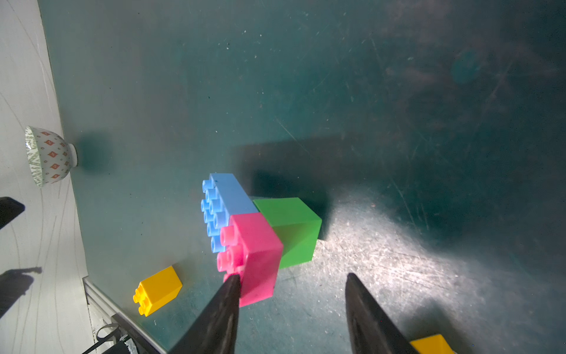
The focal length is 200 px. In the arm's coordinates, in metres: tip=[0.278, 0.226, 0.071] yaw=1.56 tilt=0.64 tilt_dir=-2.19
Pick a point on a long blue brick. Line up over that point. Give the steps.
Long blue brick: at (227, 201)
Spot straight below the gripper: (332, 238)
Error right in the picture ≈ -0.046 m
Error up in the picture ≈ 0.033 m
Picture right, in the arm's axes = (cos(yaw), sin(yaw)) = (cos(1.56), sin(1.56)) = (0.011, 1.000)
Picture up, in the arm's axes = (-sin(yaw), cos(yaw)) = (-1.000, 0.011)
Move = error right * picture right + error up * picture up = -0.046 * (0.011, 1.000) + 0.033 * (-1.000, 0.011) = (-0.034, -0.046) m
Target = tip + move = (0.278, 0.226) + (-0.034, -0.046) = (0.244, 0.180) m
Distance to move = sqrt((-0.034)^2 + (-0.046)^2) = 0.057 m
Already lined up (within 0.02 m)? 0.057 >= 0.02, so no
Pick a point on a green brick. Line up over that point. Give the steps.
Green brick: at (295, 223)
Spot straight below the gripper: (332, 238)
Error right in the picture ≈ -0.013 m
Error up in the picture ≈ 0.018 m
Picture right, in the arm's axes = (cos(yaw), sin(yaw)) = (cos(1.56), sin(1.56)) = (0.011, 1.000)
Picture up, in the arm's axes = (-sin(yaw), cos(yaw)) = (-1.000, 0.011)
Move = error right * picture right + error up * picture up = -0.013 * (0.011, 1.000) + 0.018 * (-1.000, 0.011) = (-0.018, -0.013) m
Target = tip + move = (0.278, 0.226) + (-0.018, -0.013) = (0.260, 0.213) m
Distance to move = sqrt((-0.018)^2 + (-0.013)^2) = 0.022 m
Already lined up (within 0.02 m)? 0.022 >= 0.02, so no
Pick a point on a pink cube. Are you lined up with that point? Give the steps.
Pink cube: at (250, 258)
Spot straight below the gripper: (332, 238)
Error right in the picture ≈ -0.011 m
Error up in the picture ≈ 0.016 m (measured in the arm's xy plane; from this camera angle, the point appears below the landing spot)
Picture right, in the arm's axes = (cos(yaw), sin(yaw)) = (cos(1.56), sin(1.56)) = (0.011, 1.000)
Picture up, in the arm's axes = (-sin(yaw), cos(yaw)) = (-1.000, 0.011)
Move = error right * picture right + error up * picture up = -0.011 * (0.011, 1.000) + 0.016 * (-1.000, 0.011) = (-0.016, -0.011) m
Target = tip + move = (0.278, 0.226) + (-0.016, -0.011) = (0.262, 0.215) m
Distance to move = sqrt((-0.016)^2 + (-0.011)^2) = 0.019 m
Lined up (within 0.02 m)? 0.019 < 0.02, so yes
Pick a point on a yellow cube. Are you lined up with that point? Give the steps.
Yellow cube: at (158, 289)
Spot straight below the gripper: (332, 238)
Error right in the picture ≈ -0.222 m
Error up in the picture ≈ -0.108 m
Picture right, in the arm's axes = (cos(yaw), sin(yaw)) = (cos(1.56), sin(1.56)) = (0.011, 1.000)
Picture up, in the arm's axes = (-sin(yaw), cos(yaw)) = (-1.000, 0.011)
Move = error right * picture right + error up * picture up = -0.222 * (0.011, 1.000) + (-0.108) * (-1.000, 0.011) = (0.106, -0.223) m
Target = tip + move = (0.278, 0.226) + (0.106, -0.223) = (0.384, 0.003) m
Distance to move = sqrt(0.106^2 + (-0.223)^2) = 0.247 m
Lined up (within 0.02 m)? 0.247 >= 0.02, so no
